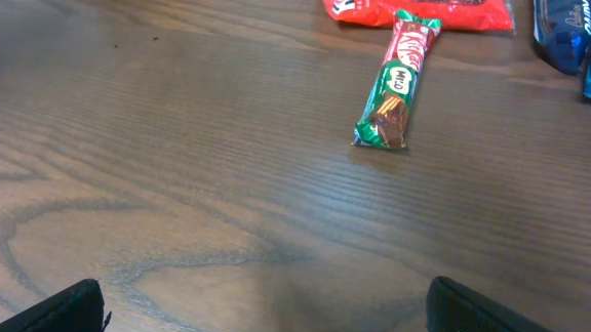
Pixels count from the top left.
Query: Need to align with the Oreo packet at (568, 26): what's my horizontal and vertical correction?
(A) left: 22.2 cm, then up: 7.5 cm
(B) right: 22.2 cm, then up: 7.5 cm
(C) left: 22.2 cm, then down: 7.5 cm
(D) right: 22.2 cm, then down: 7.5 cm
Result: B
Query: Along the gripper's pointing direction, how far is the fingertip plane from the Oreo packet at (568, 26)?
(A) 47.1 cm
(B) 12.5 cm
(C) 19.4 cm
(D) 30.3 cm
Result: C
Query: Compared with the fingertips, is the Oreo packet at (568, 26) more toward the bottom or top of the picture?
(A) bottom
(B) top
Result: B
